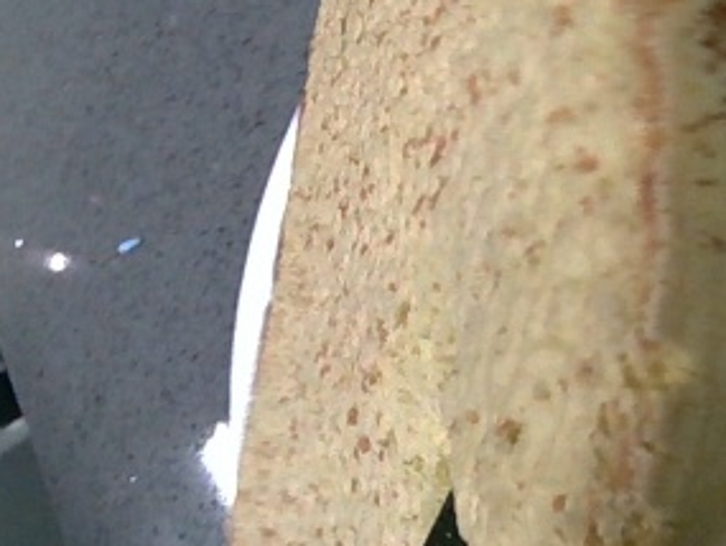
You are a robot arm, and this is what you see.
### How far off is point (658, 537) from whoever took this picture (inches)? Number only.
3

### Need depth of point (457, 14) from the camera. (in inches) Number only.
4

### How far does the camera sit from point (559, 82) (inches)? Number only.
3

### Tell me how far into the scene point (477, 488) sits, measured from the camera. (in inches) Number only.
3

